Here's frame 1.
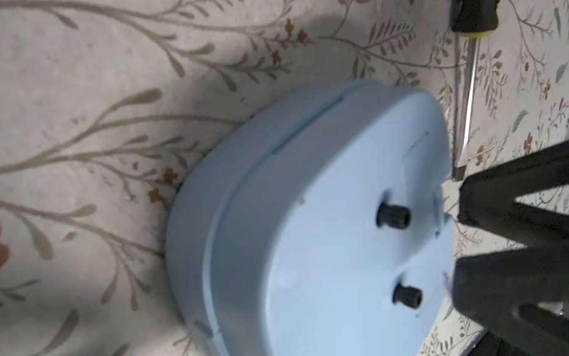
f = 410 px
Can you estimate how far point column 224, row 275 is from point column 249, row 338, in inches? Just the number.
0.5
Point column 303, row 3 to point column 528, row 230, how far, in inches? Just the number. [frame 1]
3.8
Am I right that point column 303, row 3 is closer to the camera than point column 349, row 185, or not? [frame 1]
No
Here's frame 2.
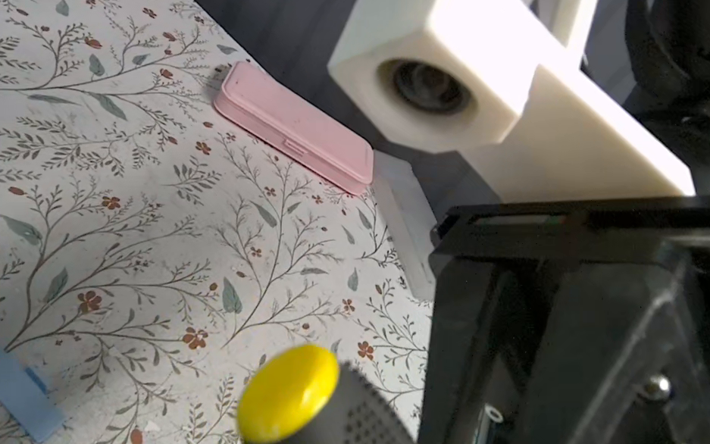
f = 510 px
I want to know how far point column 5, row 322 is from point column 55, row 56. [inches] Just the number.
10.4
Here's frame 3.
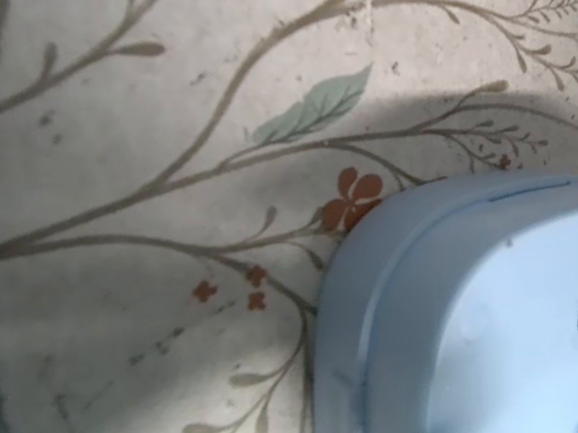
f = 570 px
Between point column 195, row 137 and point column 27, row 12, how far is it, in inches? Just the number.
1.1
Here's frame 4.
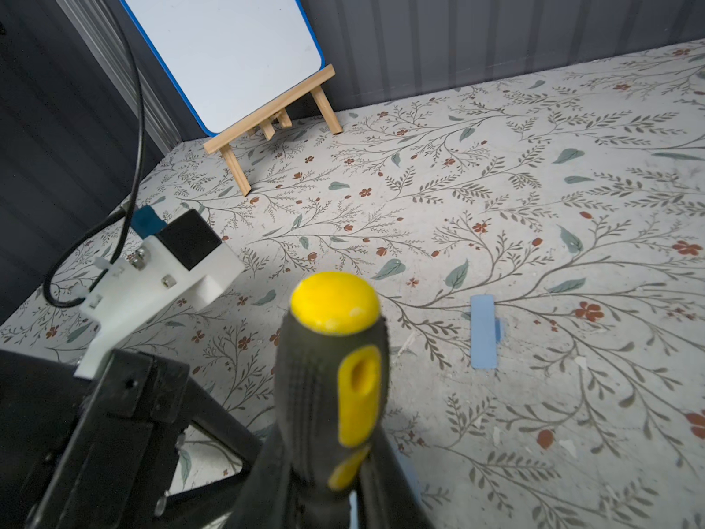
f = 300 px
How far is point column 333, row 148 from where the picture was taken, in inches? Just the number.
19.6
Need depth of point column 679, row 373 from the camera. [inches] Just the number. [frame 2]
4.1
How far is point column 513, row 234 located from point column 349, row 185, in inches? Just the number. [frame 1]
2.9
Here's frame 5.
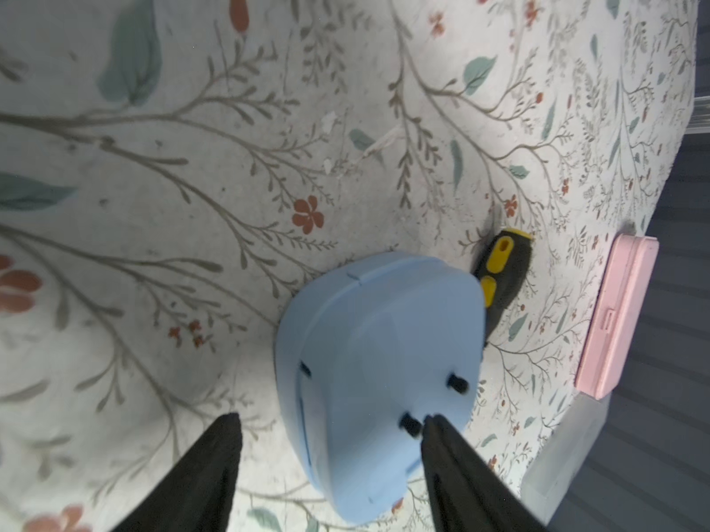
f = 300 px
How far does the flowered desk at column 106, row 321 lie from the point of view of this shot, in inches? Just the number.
3.3
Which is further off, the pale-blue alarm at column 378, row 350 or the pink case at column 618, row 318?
pink case
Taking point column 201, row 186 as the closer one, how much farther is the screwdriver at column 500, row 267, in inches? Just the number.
4.0
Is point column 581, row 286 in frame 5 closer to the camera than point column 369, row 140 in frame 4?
Yes
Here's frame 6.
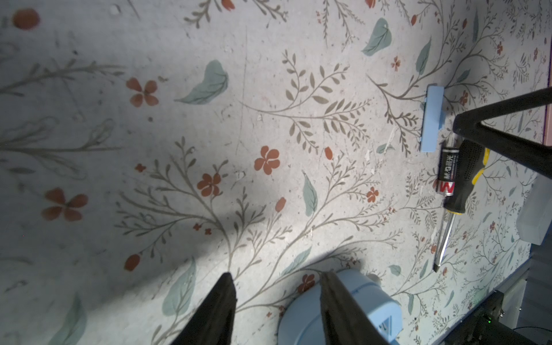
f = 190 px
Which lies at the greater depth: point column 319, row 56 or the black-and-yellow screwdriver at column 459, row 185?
black-and-yellow screwdriver at column 459, row 185
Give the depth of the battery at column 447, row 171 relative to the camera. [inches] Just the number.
7.8
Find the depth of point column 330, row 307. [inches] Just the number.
3.1
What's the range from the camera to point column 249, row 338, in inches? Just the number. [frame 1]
3.4
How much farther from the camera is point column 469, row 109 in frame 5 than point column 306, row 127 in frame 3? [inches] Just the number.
1.9
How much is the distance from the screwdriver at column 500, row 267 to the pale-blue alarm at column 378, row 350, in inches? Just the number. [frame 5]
4.9
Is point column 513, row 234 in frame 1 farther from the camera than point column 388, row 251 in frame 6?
No
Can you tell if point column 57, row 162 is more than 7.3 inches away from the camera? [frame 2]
Yes
